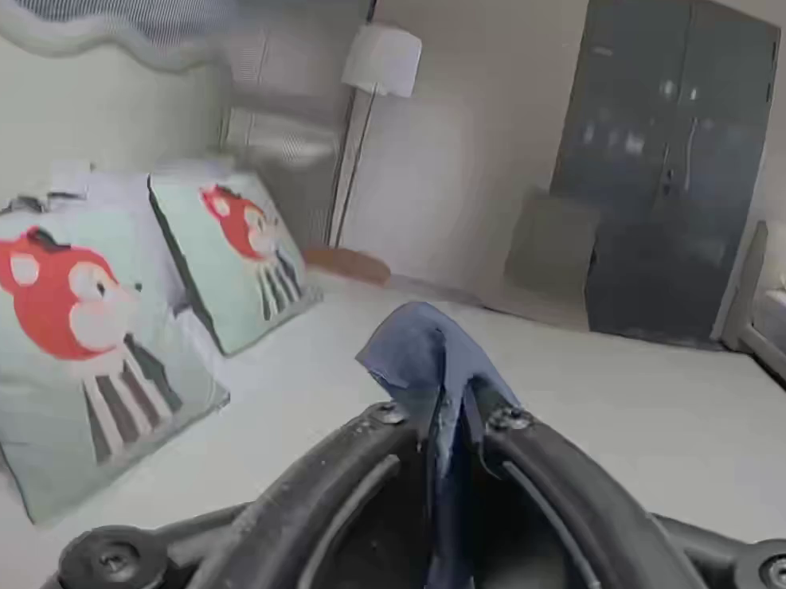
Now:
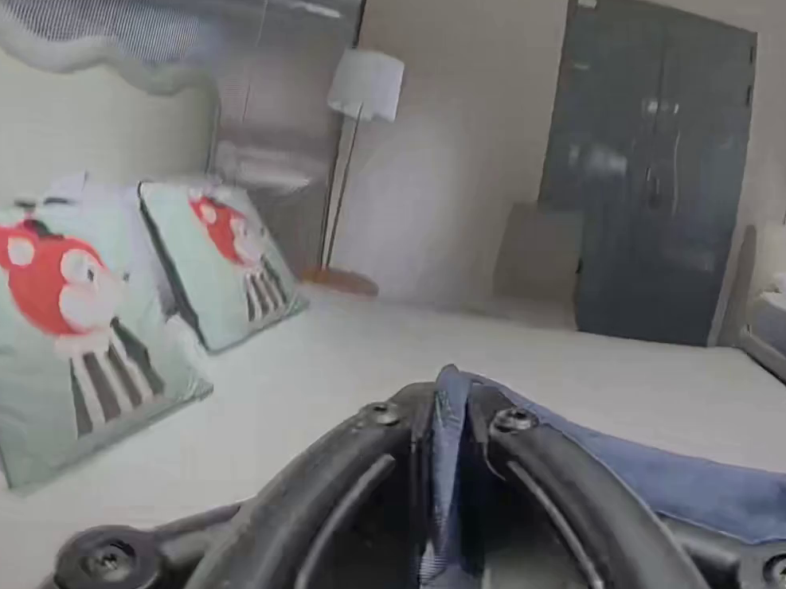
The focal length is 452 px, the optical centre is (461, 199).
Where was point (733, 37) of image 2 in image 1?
[757, 29]
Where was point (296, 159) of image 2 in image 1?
[307, 127]
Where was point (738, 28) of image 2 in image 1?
[762, 21]
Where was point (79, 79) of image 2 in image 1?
[83, 61]
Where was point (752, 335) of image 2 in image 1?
[756, 332]
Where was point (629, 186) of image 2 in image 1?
[644, 170]
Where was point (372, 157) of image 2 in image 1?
[384, 132]
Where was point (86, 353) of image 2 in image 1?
[100, 376]
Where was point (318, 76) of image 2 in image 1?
[332, 47]
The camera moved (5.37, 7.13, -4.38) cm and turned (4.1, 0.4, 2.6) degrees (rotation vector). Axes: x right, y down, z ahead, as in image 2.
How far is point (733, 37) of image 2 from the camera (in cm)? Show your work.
Same point in image 1: (757, 29)
Lens distortion: too large to triangulate
Depth ≈ 274.6 cm
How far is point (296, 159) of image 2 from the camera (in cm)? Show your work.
Same point in image 1: (307, 127)
Lens distortion: small
With the camera's turn undone = (307, 127) rotated by (-4.1, -0.4, -2.6) degrees = (302, 167)
Shift in y = 167 − 159 = 8 px, too small to triangulate
Depth ≈ 234.0 cm
